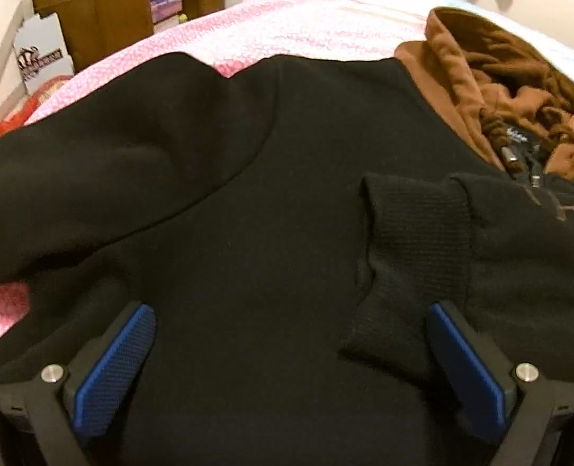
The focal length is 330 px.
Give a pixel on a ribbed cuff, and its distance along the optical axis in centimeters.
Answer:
(408, 253), 11.8 centimeters

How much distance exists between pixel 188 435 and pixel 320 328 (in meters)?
0.054

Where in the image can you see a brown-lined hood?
(498, 84)

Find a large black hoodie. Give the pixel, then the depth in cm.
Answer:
(243,190), 13.1 cm

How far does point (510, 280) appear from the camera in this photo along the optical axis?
0.367ft

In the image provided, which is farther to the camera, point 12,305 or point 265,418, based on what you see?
point 12,305

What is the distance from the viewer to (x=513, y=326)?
0.338ft

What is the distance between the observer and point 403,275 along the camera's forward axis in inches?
4.54

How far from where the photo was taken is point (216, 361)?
0.094m

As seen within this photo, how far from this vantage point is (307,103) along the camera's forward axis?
0.164 m

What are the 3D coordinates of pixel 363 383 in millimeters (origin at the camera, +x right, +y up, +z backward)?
(24, -48, -93)

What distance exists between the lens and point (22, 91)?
1.075 m

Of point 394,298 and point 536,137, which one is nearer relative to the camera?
point 394,298

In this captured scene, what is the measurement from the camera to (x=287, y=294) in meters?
0.109

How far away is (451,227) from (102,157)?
0.147 m

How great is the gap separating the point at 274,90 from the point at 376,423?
0.163 m

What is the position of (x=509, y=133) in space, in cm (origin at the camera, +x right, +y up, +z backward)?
(17.6, 7.6, -20.5)

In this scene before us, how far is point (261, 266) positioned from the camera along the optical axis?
113mm

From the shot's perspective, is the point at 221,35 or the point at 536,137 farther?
the point at 221,35

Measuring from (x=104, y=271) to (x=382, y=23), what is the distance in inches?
18.37
